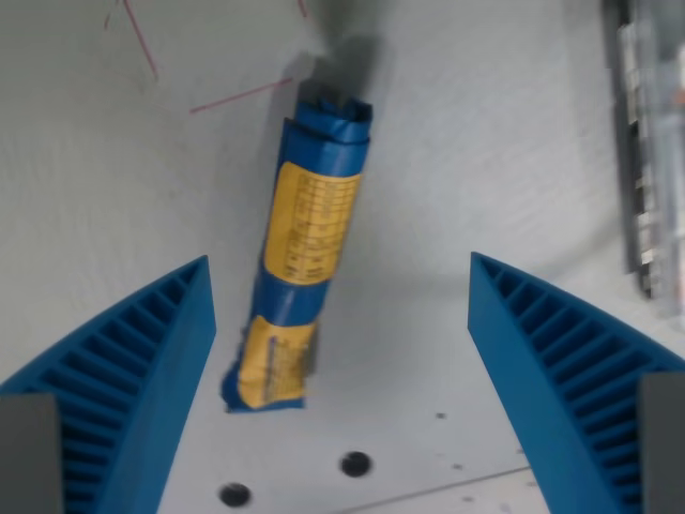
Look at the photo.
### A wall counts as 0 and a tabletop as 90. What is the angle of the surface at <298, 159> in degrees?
46

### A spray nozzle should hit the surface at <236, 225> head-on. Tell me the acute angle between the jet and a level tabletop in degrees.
90

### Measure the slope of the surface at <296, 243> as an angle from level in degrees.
14

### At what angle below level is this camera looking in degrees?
64

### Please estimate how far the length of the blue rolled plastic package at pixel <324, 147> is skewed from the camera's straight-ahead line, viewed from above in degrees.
15

